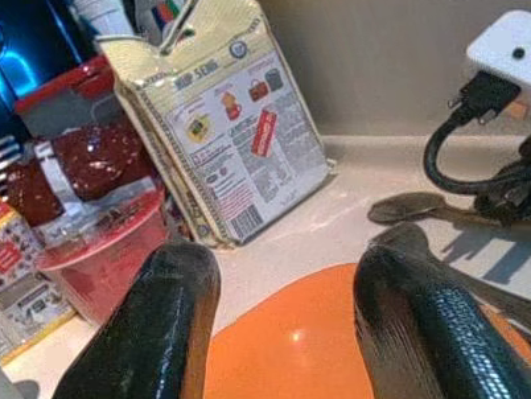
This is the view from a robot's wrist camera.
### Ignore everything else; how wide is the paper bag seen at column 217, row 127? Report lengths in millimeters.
151 mm

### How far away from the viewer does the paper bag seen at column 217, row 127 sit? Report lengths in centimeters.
48.0 cm

